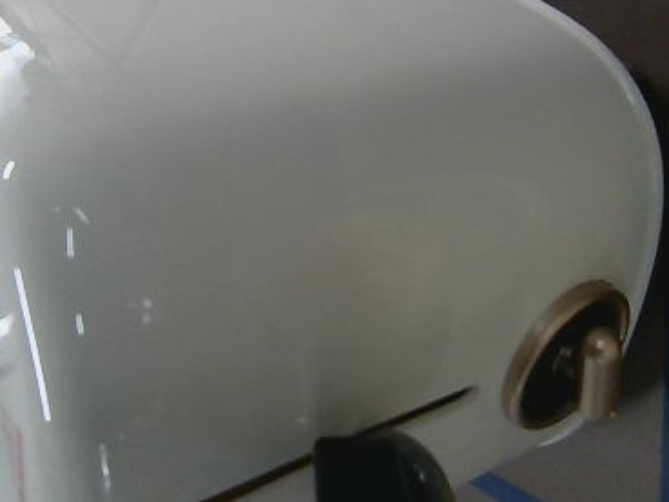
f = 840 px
How much distance separates the camera from the spot at pixel (57, 77), in cm?
about 14.8 cm

How much distance separates the camera from the round knob at pixel (572, 361), in cm?
about 19.5 cm

How much distance separates the camera from the spot at pixel (426, 67), in cm?
about 17.7 cm

How much distance separates the camera from the toaster at pixel (252, 169), in cm?
about 14.9 cm

How much distance separates the camera from the spot at pixel (265, 58), in cm?
about 16.6 cm

